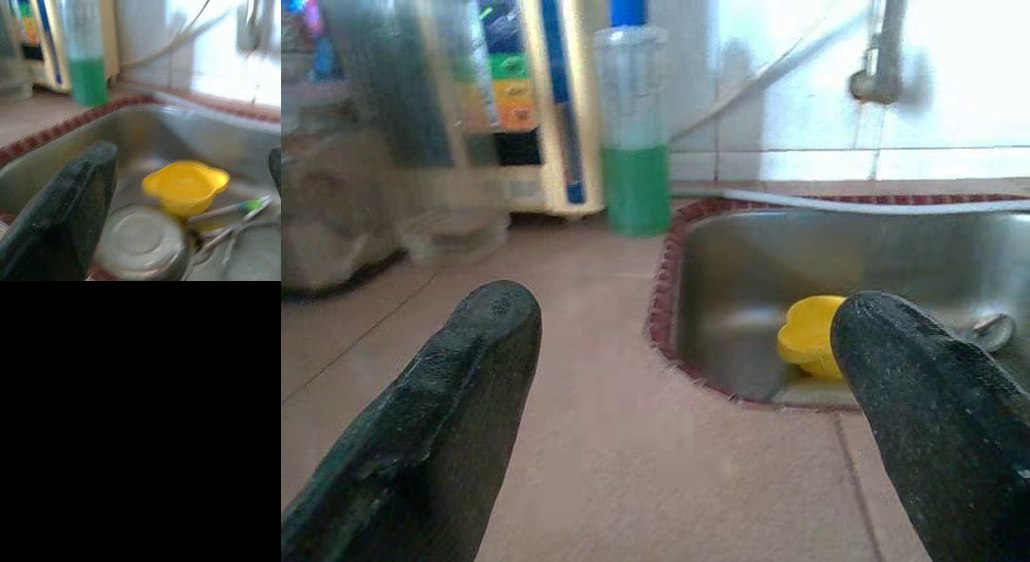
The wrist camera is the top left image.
camera depth of the upturned metal dish located at (142, 248) (inches): 12.3
gripper opening for the bowl located at (185, 185) (inches): 4.0
the bowl located at (185, 185) depth (from camera) (inches): 15.4
